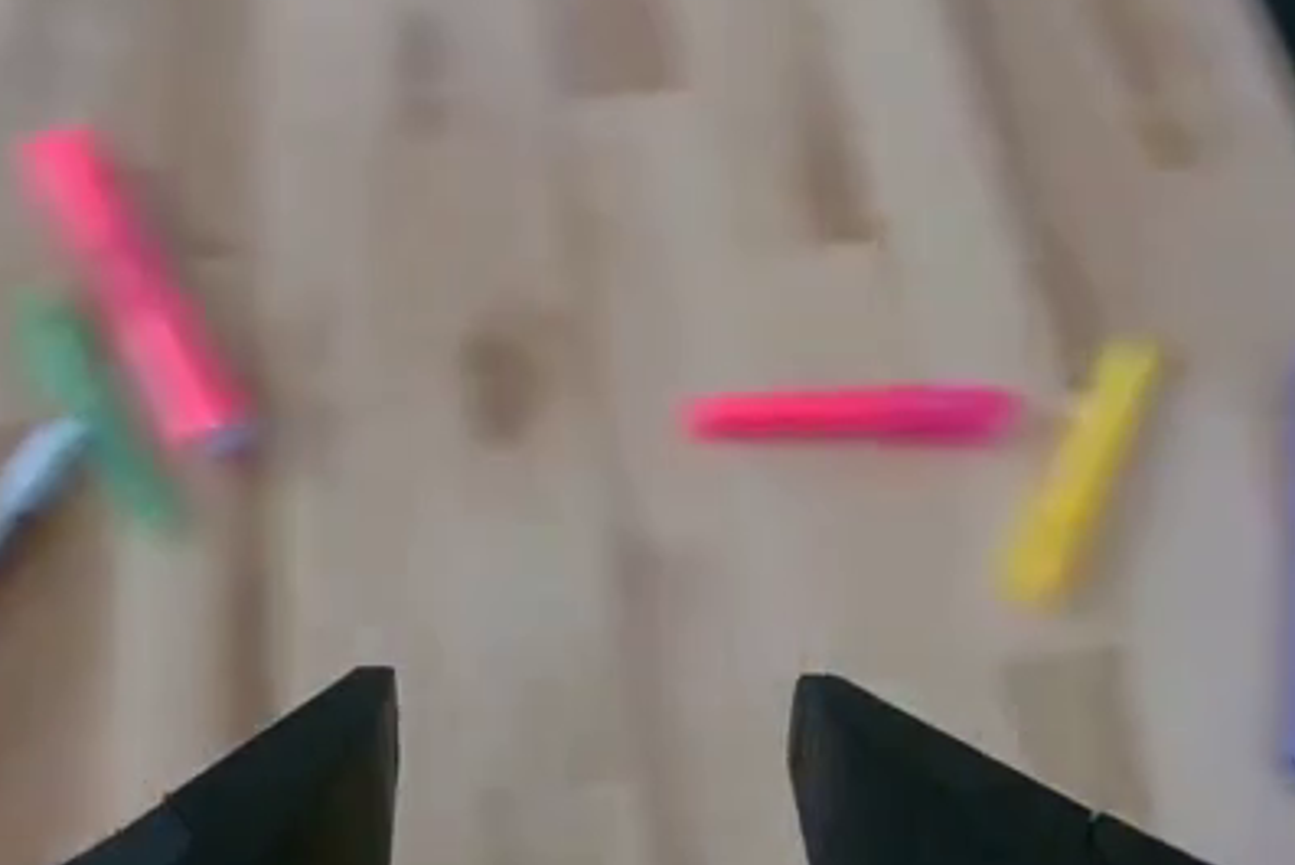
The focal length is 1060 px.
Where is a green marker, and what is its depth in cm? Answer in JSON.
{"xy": [60, 350], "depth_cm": 31.1}
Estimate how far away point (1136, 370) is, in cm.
28.3
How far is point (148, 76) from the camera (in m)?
0.35
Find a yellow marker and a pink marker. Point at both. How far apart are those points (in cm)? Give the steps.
Yellow marker: at (1058, 520), depth ≈ 27.0 cm
Pink marker: at (190, 393), depth ≈ 29.3 cm
Gap across the image ≈ 23.3 cm
Depth gap = 29.3 - 27.0 = 2.3 cm
Distance = √(gap across the image² + depth gap²) = √(23.3² + 2.3²) = 23.4 cm
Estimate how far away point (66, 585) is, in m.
0.29
